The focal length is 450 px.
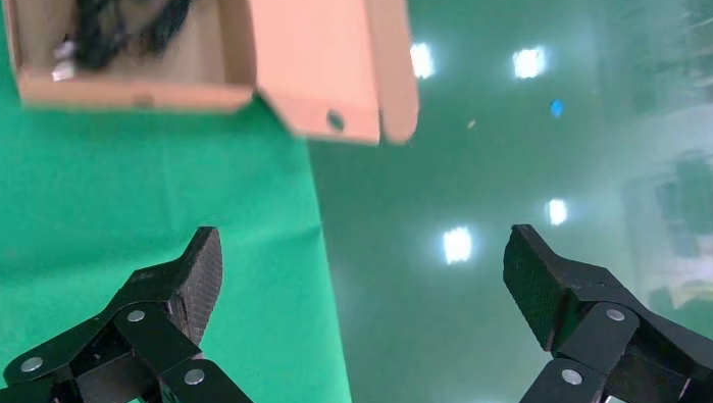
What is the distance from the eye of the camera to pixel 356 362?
48.6 cm

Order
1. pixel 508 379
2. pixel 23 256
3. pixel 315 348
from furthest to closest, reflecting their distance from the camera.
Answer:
pixel 508 379 → pixel 315 348 → pixel 23 256

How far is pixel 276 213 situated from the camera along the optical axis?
0.45 meters

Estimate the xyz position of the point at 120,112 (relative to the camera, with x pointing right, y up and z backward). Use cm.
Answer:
(-20.3, 7.7, -37.6)

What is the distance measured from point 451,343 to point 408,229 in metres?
0.16

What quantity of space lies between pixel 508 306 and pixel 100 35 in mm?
594

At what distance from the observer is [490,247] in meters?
0.64

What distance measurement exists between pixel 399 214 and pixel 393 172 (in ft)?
0.17

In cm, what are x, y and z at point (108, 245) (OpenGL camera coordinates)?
(-20.6, -3.6, -35.8)

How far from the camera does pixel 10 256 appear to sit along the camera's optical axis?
319mm

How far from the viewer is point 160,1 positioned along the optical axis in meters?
0.39

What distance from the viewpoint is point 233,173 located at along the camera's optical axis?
42.9cm

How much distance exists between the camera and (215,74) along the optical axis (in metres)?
0.42

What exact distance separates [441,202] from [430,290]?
11.5 centimetres

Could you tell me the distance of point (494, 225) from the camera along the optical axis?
0.65 meters

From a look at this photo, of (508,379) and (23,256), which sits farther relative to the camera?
(508,379)

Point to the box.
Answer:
(137, 97)

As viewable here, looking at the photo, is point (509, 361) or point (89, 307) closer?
point (89, 307)
